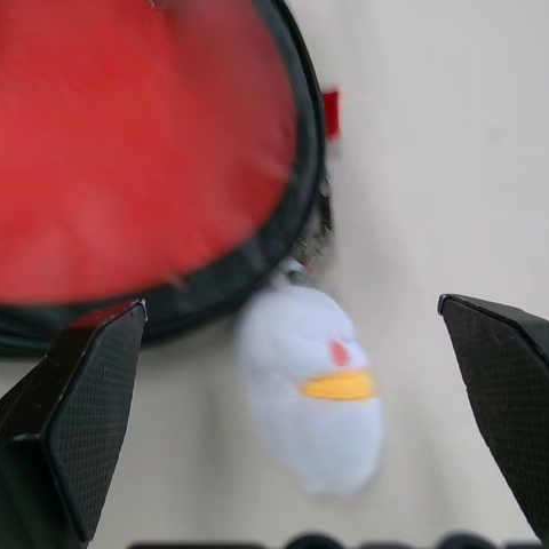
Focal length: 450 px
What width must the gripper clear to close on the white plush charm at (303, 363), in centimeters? It measures about 4.8 centimeters.
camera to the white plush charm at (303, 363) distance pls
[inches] Close to 6.4 inches.
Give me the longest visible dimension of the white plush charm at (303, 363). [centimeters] It measures roughly 8.2 centimeters.
